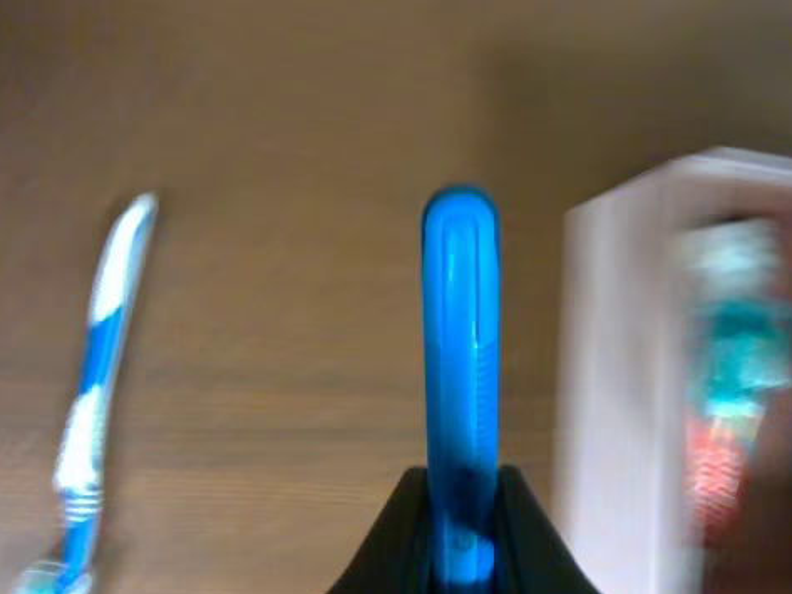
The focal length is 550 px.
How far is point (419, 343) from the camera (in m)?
0.26
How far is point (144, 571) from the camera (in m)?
0.23
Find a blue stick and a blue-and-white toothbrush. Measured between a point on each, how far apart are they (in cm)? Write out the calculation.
Blue stick: pixel (461, 228), depth: about 7.4 cm
Blue-and-white toothbrush: pixel (56, 579), depth: about 21.3 cm
Offset across the image: about 20.2 cm
Depth offset = 21.3 - 7.4 = 13.9 cm
Straight-line distance = sqrt(offset across the image^2 + depth offset^2) = sqrt(20.2^2 + 13.9^2) = 24.5 cm
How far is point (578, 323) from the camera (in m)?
0.28
